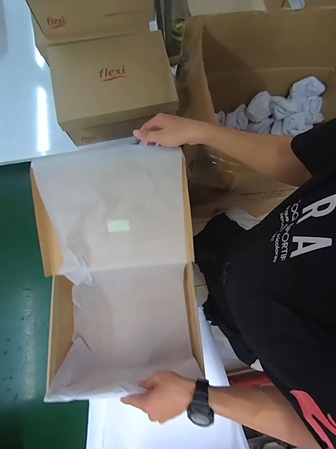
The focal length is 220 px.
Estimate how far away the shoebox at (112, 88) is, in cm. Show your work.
Opposite edges: (53, 97), (173, 78)
Actual size ≈ 37.7 cm
Apparent size = sqrt((173 - 53)^2 + (97 - 78)^2) = 121 px
Distance from the camera = focal length * actual size / apparent size = 220 * 37.7 / 121 = 68.5 cm
